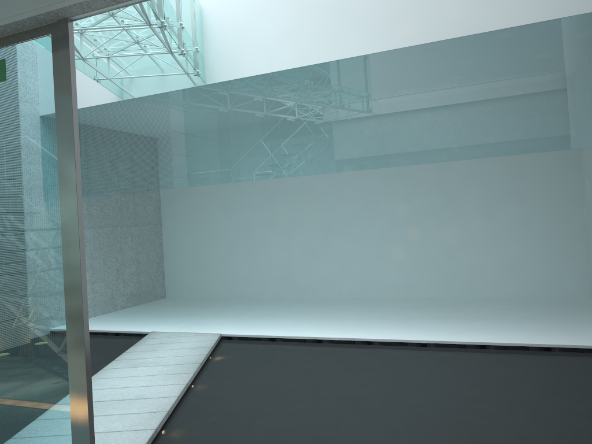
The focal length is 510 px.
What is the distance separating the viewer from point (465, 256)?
6.64m

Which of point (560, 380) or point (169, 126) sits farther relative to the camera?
point (169, 126)

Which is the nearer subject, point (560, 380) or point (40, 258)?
point (40, 258)

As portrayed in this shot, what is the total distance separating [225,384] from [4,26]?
281 cm

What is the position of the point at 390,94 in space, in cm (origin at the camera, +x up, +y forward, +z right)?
(101, 471, 87)

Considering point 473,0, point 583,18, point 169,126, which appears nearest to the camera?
point 583,18

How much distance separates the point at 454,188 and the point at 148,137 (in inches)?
153

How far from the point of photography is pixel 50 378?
7.09 ft

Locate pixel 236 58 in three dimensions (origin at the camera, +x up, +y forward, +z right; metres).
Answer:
(1.52, 5.33, -0.62)

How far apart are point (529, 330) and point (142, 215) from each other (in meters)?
5.74

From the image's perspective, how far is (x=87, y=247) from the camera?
696 cm

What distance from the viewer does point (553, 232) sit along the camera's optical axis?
624cm

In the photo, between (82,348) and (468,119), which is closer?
(82,348)

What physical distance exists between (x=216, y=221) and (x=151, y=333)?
2.74 metres

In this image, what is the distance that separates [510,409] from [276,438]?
1401mm

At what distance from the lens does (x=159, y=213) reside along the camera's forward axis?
8.46 m

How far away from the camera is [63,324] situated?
2.13 meters

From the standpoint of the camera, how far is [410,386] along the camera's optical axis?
3.56 meters

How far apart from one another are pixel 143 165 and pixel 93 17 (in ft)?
6.13

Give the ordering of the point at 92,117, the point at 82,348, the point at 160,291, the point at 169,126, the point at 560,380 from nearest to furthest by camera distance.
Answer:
the point at 82,348, the point at 560,380, the point at 169,126, the point at 92,117, the point at 160,291

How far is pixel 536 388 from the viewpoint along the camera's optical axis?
3.36m

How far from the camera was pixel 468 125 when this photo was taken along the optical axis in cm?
444

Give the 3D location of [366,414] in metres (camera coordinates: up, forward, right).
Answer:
(-1.28, 3.12, 0.43)
